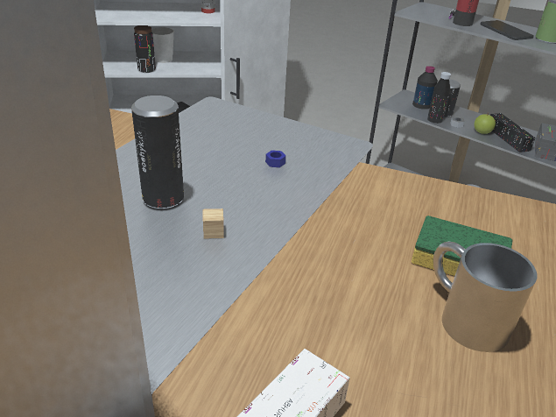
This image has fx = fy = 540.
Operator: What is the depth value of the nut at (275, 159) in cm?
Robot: 77.5 cm.
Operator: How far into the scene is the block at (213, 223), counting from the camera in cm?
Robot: 62.8 cm.
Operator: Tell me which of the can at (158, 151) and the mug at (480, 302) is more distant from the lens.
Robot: The can.
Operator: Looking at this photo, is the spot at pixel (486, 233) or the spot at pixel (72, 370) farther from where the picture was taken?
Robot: The spot at pixel (486, 233).
